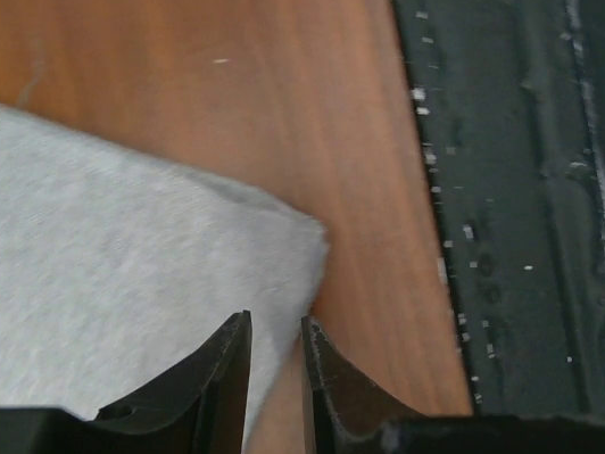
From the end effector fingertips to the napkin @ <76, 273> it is 4.0 inches.
